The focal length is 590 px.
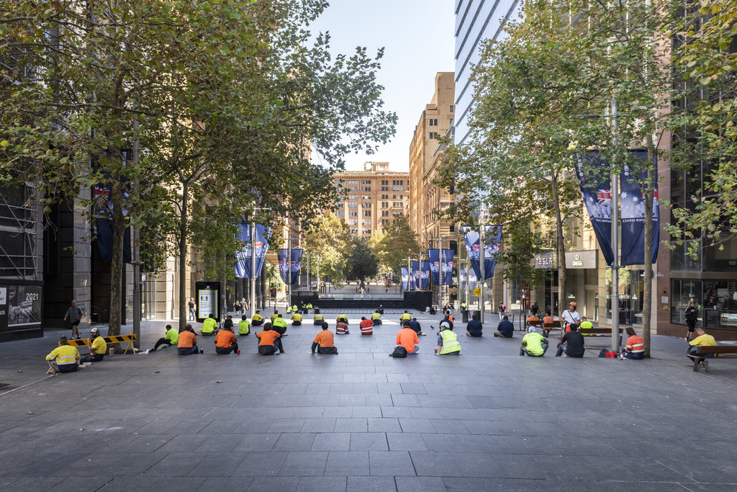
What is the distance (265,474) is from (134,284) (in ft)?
55.0

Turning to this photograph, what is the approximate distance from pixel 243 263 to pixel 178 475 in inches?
1167

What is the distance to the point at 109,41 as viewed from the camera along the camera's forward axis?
46.3ft

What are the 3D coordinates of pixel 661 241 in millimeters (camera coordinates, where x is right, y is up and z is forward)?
(14048, 207, 28500)

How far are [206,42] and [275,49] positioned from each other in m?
8.52

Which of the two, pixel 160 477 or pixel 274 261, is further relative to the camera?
pixel 274 261

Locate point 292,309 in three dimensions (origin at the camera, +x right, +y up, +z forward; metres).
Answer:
(-5.51, -4.60, 43.09)

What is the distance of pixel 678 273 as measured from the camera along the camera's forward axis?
90.6ft

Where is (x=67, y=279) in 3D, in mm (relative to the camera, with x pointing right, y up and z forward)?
(-15129, -1663, 29812)

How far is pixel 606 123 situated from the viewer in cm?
2025

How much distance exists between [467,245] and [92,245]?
900 inches

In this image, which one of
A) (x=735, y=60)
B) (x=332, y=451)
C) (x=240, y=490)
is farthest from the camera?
(x=735, y=60)

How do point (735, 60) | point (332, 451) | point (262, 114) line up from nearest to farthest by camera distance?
1. point (332, 451)
2. point (735, 60)
3. point (262, 114)

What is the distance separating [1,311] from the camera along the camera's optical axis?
23562 mm

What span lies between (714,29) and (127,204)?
54.3ft

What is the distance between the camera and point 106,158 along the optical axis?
16.9 meters

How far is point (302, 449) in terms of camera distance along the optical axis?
28.8 ft

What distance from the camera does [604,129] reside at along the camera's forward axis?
1933cm

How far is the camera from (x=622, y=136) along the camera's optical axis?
19.1 meters

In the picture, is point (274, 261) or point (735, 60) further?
point (274, 261)

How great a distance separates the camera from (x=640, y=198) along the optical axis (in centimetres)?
2109

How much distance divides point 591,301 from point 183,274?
26.5m
